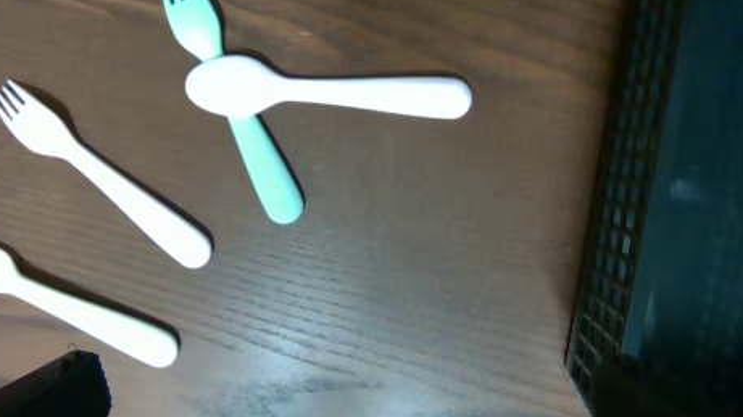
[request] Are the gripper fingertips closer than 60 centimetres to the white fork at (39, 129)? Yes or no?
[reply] Yes
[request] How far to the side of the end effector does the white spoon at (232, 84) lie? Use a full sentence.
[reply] The lateral offset of the white spoon at (232, 84) from the gripper fingertips is 6.2 centimetres left.
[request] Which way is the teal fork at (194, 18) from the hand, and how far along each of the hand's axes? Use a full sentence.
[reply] The fingertips will meet the teal fork at (194, 18) after a gripper-frame move of 8.3 centimetres left, 3.3 centimetres up and 23.4 centimetres forward.
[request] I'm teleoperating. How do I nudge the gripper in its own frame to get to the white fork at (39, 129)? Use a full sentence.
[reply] The hand-frame displacement from the fingertips to the white fork at (39, 129) is 17.8 centimetres left, 2.7 centimetres down and 22.0 centimetres forward.
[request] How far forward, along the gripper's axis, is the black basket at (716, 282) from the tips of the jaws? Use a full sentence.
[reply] Looking down the gripper's axis, the fingertips are behind the black basket by 16.6 centimetres.
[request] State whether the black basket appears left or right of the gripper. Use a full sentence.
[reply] With the gripper as reference, the black basket sits to the right.
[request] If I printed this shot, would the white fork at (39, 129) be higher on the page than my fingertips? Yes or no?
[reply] Yes.
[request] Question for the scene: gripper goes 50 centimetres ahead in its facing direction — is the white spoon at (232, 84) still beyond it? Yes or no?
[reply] No
